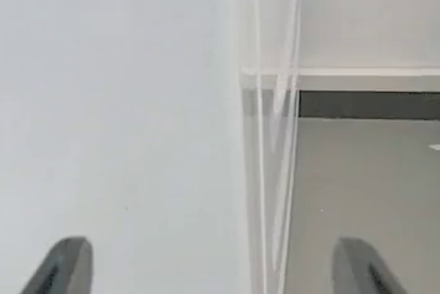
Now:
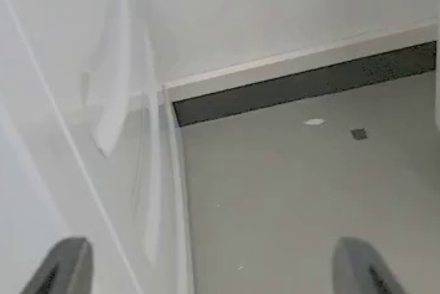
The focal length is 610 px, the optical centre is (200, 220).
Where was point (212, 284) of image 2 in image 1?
[302, 292]
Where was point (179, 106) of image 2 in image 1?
[303, 95]
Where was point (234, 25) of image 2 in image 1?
[388, 27]
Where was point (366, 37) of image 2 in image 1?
out of view
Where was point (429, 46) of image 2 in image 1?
out of view
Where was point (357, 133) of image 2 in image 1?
out of view
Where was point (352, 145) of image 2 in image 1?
out of view
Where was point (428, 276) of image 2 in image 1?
out of view
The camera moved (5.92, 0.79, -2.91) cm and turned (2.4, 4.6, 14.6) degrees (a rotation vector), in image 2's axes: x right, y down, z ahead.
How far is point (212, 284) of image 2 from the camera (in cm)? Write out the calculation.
In image 1: (302, 292)
Lens distortion: small
Corrected for the turn = (302, 292) rotated by (-2.4, -4.6, -14.6) degrees = (271, 295)
Shift in x = 271 − 212 = 59 px
Pixels from centre = 271 − 200 = 71 px
Depth = (focal length × move right − pixels from centre × move ahead) / shift = (610 × 5.92 − 71 × (-2.91)) / 59 = (3611.2 − (-206.61)) / 59 = 3817.81 / 59 = 64.7 cm
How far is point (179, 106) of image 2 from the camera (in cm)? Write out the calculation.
In image 1: (303, 95)
Lens distortion: small
Corrected for the turn = (303, 95) rotated by (-2.4, -4.6, -14.6) degrees = (222, 107)
Shift in x = 222 − 179 = 43 px
Pixels from centre = 222 − 200 = 22 px
Depth = (focal length × move right − pixels from centre × move ahead) / shift = (610 × 5.92 − 22 × (-2.91)) / 43 = (3611.2 − (-64.02)) / 43 = 3675.22 / 43 = 85.5 cm
